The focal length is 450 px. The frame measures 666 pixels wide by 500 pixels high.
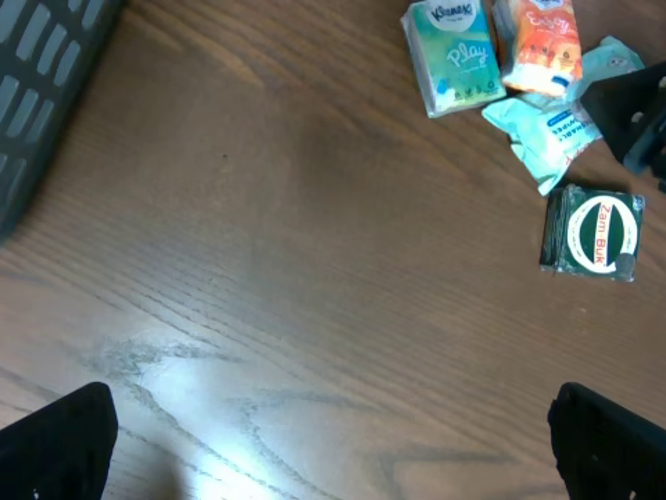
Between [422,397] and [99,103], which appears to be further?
[422,397]

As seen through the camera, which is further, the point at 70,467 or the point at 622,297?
the point at 622,297

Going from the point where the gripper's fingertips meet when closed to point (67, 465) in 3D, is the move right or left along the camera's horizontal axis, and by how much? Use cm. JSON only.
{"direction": "left", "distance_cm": 4.6}

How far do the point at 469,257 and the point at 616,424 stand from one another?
27.0cm

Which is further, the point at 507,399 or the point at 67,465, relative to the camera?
the point at 507,399

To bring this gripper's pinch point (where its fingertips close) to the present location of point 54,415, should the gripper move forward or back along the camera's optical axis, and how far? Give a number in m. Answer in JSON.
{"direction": "back", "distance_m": 0.019}

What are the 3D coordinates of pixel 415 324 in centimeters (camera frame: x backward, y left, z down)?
(-33.5, -6.1, 5.5)

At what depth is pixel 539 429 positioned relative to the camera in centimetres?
34.9

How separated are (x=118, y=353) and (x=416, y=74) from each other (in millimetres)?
286

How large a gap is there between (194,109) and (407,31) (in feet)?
0.521

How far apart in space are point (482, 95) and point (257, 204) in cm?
17.1

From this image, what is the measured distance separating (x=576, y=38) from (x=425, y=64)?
0.101 m

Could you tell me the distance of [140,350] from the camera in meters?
0.312

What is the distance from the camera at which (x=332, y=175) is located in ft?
1.063

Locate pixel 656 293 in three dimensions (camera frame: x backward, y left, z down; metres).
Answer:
(-0.358, -0.259, 0.035)

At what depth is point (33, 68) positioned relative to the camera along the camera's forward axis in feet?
0.722

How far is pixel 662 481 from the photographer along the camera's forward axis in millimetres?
65

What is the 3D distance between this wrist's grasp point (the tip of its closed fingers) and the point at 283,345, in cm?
23.3

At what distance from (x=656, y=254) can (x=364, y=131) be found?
0.833 ft

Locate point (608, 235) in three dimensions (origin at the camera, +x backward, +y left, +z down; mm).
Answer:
(-325, -199, -11)

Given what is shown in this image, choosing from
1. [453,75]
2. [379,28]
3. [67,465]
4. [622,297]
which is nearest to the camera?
[67,465]

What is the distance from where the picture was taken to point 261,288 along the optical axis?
1.051 ft

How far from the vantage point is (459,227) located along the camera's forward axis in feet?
1.105

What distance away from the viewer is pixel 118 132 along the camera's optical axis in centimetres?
30.5

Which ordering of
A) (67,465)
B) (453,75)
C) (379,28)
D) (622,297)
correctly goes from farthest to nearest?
(622,297) → (379,28) → (453,75) → (67,465)

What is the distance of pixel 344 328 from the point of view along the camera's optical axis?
32.8 centimetres

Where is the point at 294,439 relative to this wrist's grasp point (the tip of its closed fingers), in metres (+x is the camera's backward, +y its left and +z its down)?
(-0.231, 0.026, 0.104)
